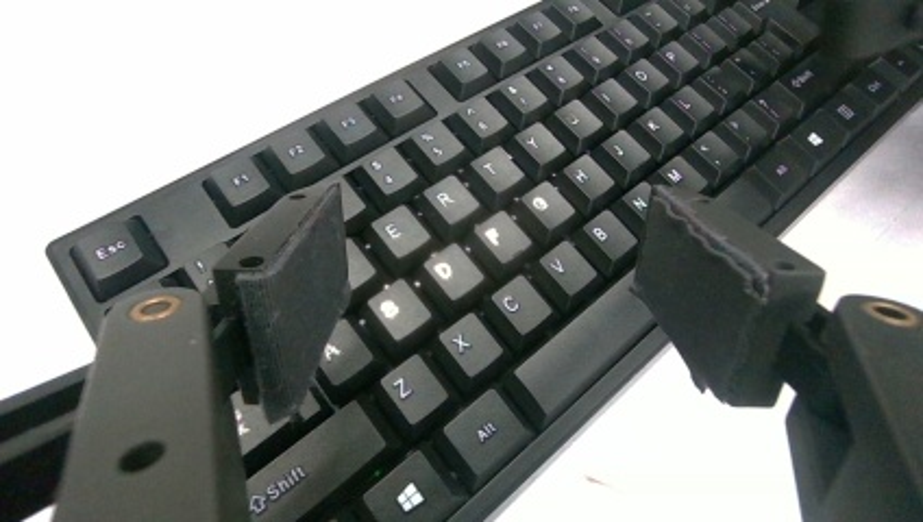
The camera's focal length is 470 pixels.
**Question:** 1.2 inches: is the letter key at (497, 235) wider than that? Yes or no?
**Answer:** No

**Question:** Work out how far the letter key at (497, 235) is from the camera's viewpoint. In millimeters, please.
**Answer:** 140 millimeters

